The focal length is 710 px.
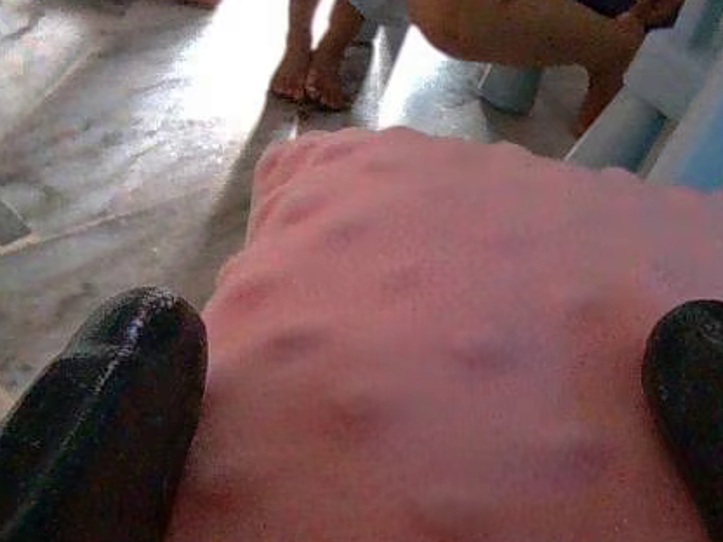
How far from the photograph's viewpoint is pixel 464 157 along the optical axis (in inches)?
6.29

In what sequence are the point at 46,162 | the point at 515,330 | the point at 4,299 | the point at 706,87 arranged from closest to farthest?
the point at 515,330
the point at 706,87
the point at 4,299
the point at 46,162

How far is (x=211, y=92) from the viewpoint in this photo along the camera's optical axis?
87.5 cm

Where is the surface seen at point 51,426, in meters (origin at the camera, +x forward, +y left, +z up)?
(0.066, 0.029, -0.014)

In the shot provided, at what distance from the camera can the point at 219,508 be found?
3.39 inches

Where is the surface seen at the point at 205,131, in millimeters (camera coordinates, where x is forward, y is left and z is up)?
(827, 181, 162)

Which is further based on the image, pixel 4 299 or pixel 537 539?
pixel 4 299

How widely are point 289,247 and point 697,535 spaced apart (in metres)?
0.078

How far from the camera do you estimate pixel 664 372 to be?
0.306 ft

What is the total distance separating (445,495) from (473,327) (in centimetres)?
2.9

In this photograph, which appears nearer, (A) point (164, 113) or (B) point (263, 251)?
(B) point (263, 251)

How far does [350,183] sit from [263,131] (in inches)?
28.60

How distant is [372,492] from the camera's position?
0.084m

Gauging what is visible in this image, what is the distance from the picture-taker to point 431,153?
0.162m

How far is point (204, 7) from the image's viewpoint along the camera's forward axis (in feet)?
3.301

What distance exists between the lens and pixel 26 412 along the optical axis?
0.068 m

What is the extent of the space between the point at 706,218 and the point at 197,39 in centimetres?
90.6

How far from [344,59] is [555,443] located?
978mm

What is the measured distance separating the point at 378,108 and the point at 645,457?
885 mm

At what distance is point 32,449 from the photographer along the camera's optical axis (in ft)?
0.206

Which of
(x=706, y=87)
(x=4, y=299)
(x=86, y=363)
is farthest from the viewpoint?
(x=4, y=299)

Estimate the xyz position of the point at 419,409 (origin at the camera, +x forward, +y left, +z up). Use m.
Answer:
(0.092, -0.008, -0.018)

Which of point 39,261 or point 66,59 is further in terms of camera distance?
point 66,59
